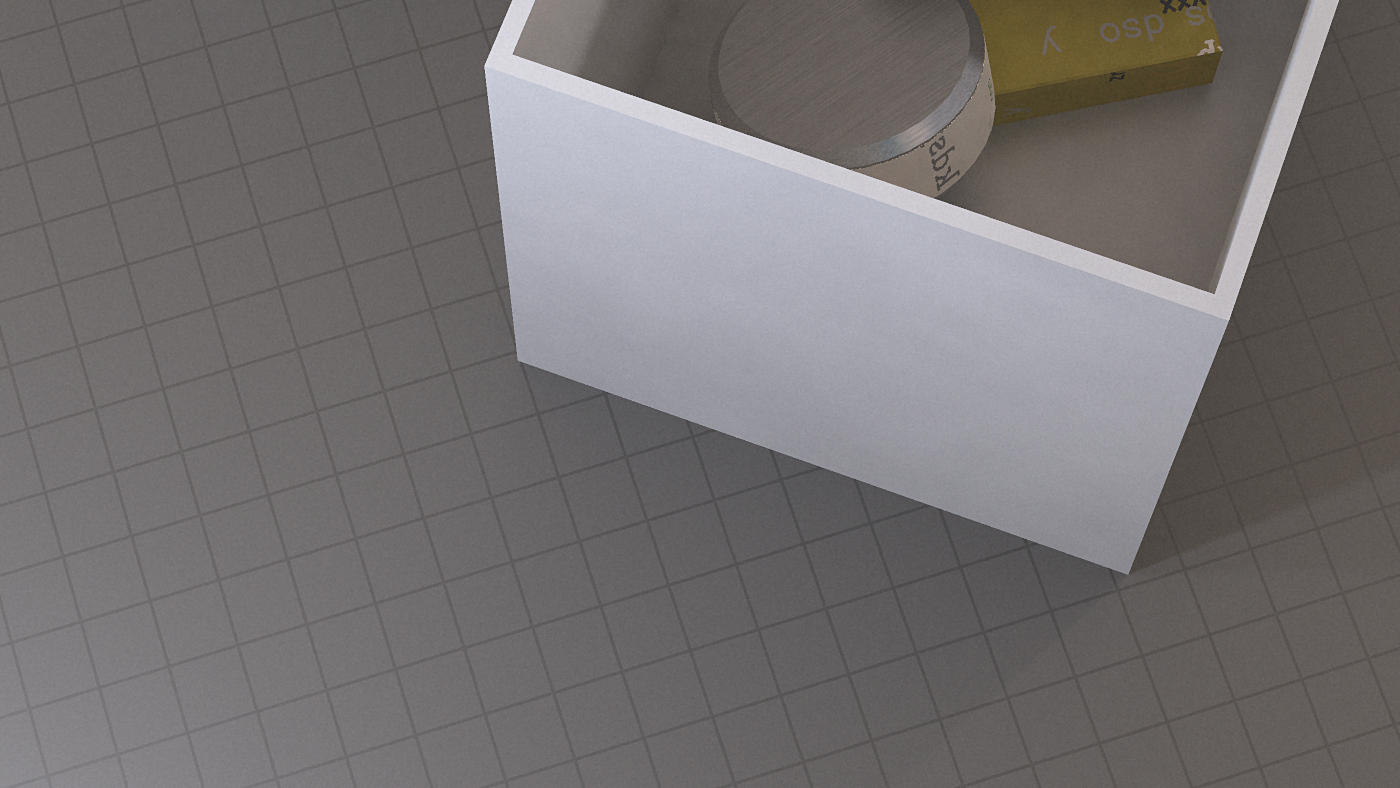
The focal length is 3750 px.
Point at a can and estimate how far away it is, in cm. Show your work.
Pixel: (860, 85)
Opposite edges: (711, 99), (994, 99)
Span in pixels = 994 - 711 = 283 px
Actual span ≈ 8.5 cm
Depth = focal length × actual span / span in pixels = 3750 × 8.5 / 283 = 112.6 cm
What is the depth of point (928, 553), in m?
1.15
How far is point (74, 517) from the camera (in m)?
1.15
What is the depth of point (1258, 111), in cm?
119.4
